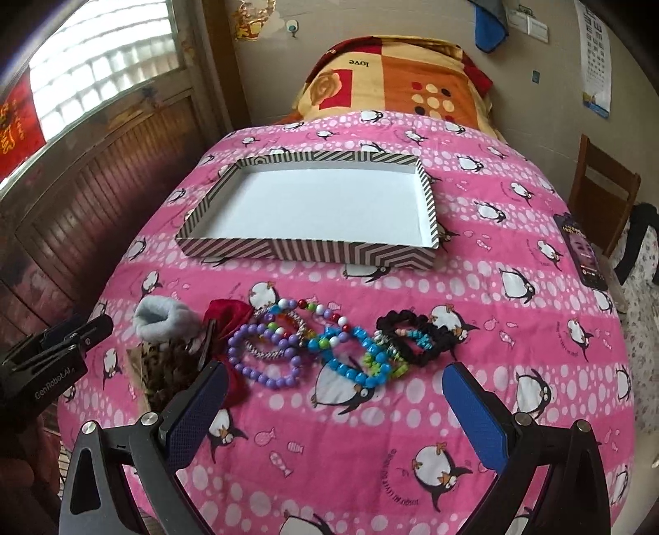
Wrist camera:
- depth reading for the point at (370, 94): 0.494 meters
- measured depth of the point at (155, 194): 0.521 meters
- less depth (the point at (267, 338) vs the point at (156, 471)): The point at (156, 471)
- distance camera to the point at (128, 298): 0.288 meters
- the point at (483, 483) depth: 0.138 meters
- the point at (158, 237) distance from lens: 0.353 meters
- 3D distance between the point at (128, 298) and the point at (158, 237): 0.121 meters
